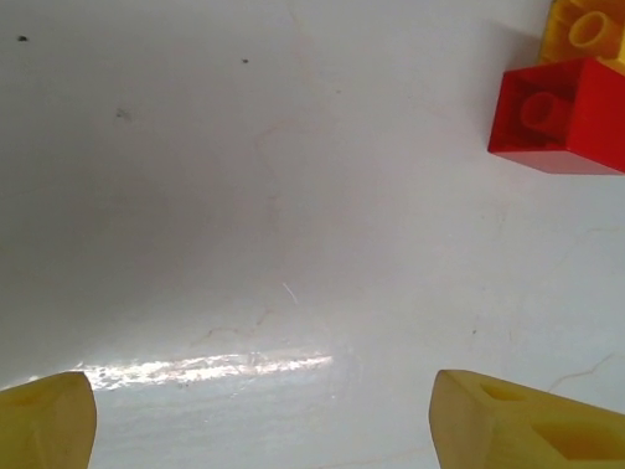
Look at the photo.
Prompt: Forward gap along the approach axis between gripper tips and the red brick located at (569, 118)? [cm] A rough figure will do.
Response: 9 cm

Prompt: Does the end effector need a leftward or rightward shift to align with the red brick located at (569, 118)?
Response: Right

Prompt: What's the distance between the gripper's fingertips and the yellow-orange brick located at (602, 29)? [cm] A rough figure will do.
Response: 18 cm

